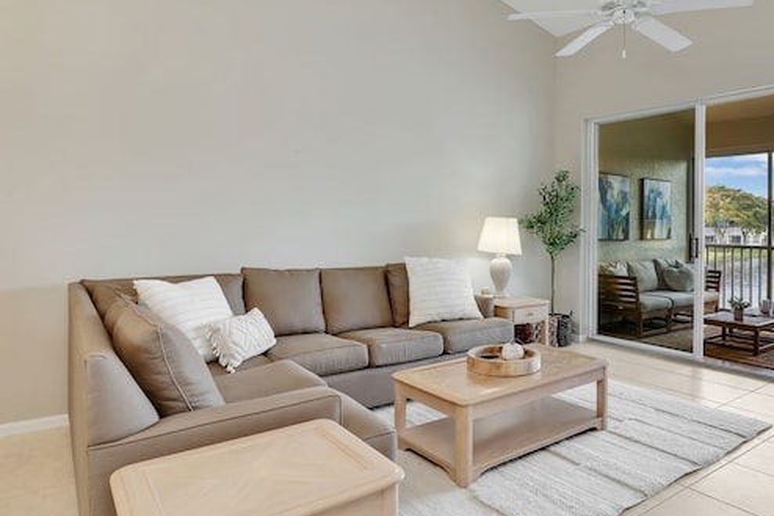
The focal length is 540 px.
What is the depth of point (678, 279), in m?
5.207
